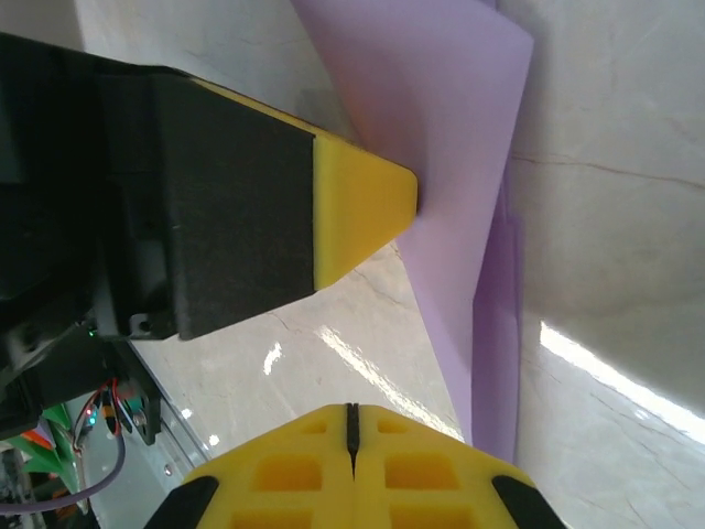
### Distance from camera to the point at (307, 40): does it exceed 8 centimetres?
yes

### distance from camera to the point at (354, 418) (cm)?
About 8.2 centimetres.

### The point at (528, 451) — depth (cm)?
It's roughly 12.1 centimetres from the lens.

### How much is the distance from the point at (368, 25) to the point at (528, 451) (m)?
~0.130 metres

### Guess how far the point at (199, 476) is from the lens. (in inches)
The depth is 2.5 inches.

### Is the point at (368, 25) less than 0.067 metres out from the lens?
no

